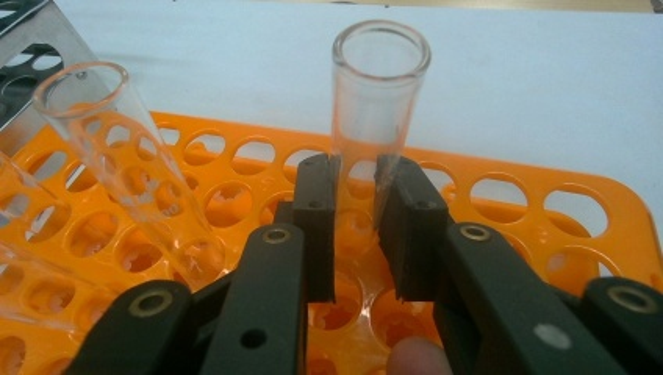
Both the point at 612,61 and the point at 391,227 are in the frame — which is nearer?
the point at 391,227

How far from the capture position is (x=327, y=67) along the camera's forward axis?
23.8 cm

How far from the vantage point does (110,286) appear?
0.109m

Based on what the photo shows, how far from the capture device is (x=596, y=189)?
10.7 centimetres

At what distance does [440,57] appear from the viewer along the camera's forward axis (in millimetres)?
229

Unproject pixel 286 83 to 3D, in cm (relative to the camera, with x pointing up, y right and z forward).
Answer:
(7.1, -3.0, 23.4)

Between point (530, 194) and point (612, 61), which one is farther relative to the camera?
point (612, 61)

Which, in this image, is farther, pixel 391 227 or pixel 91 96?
pixel 391 227

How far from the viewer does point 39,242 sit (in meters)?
0.123

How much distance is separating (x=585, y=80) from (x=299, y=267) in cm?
22.2

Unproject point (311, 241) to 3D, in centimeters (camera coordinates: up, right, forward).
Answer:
(-1.2, -0.4, 7.8)

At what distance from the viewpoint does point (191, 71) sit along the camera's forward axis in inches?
10.03

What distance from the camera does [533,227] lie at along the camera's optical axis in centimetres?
10.1

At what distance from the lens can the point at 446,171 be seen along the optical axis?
119mm

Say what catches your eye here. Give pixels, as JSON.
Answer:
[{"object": "upright glass tube", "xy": [379, 86]}]

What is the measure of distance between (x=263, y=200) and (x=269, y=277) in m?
0.062

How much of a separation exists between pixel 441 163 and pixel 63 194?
147 millimetres

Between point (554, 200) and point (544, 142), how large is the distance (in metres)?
0.036
